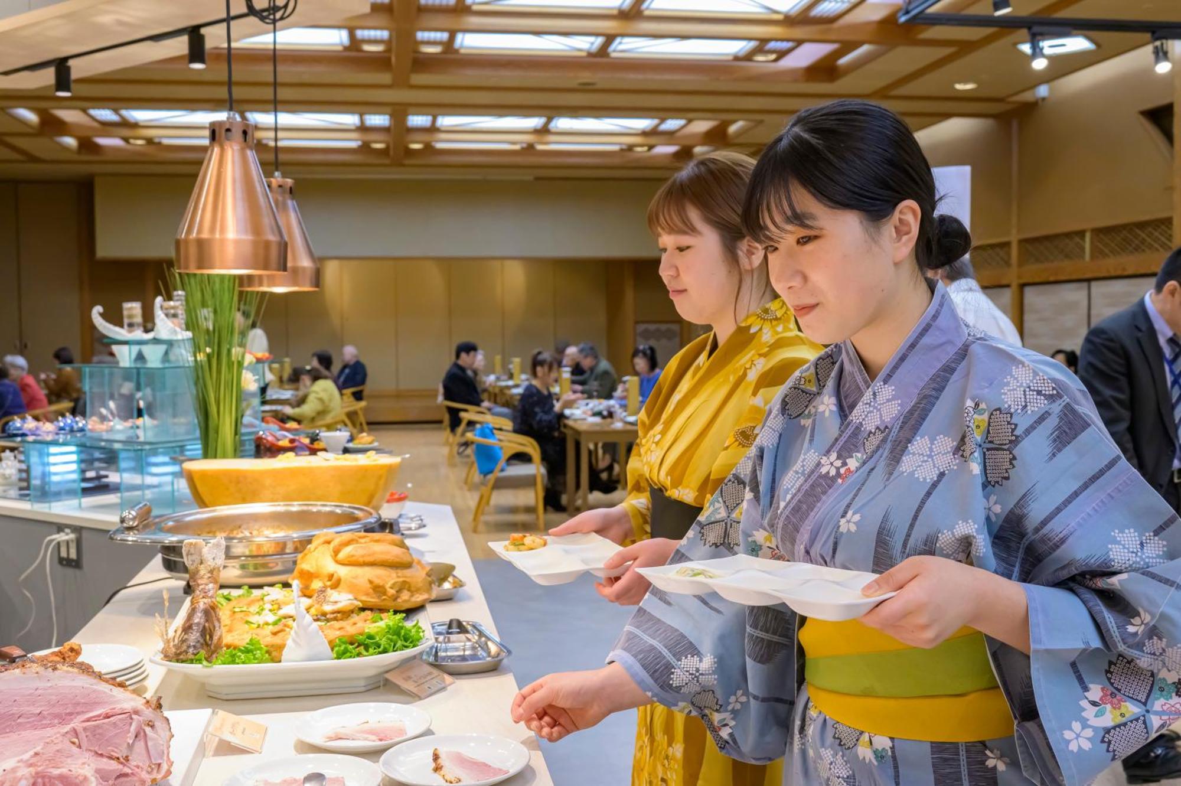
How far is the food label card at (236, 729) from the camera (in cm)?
140.2
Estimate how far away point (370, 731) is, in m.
1.422
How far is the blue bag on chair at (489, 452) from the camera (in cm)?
761.7
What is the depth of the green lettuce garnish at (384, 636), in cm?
167.4
